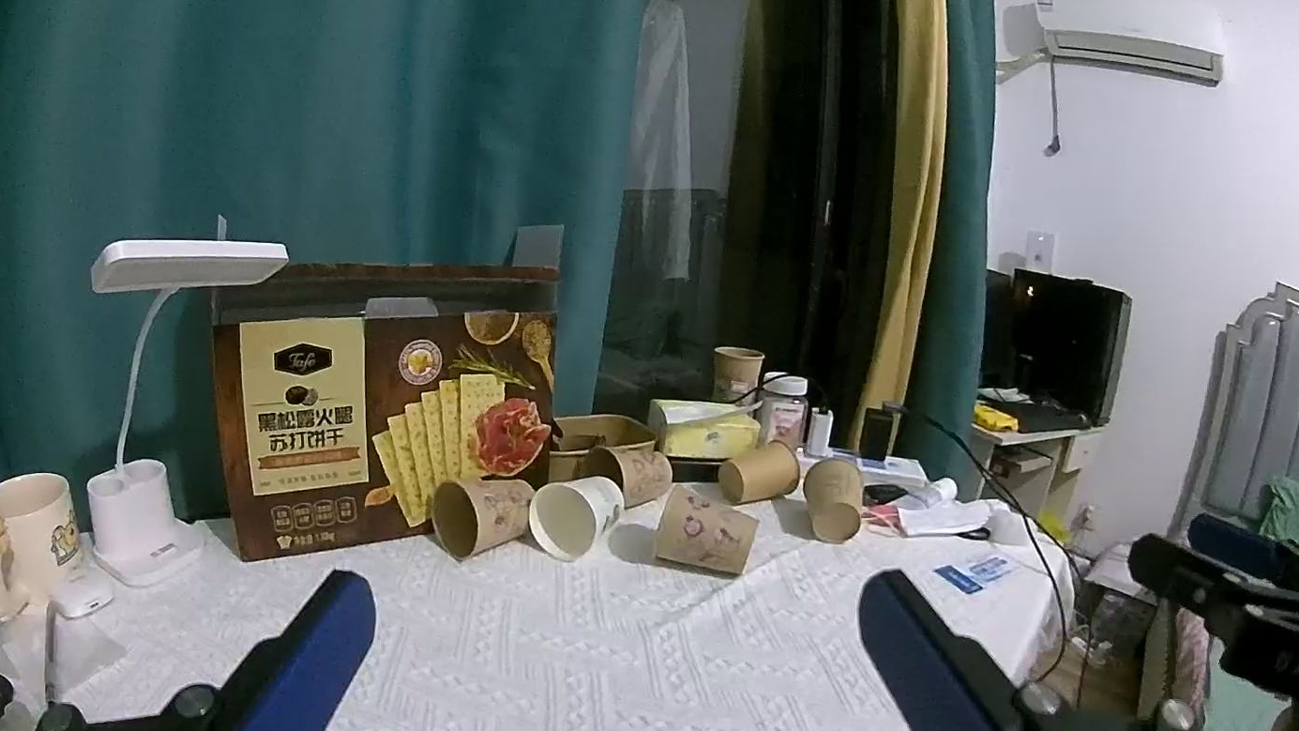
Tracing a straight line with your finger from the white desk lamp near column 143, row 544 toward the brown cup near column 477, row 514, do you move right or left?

right

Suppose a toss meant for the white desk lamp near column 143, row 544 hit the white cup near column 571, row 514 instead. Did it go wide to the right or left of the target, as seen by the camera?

right

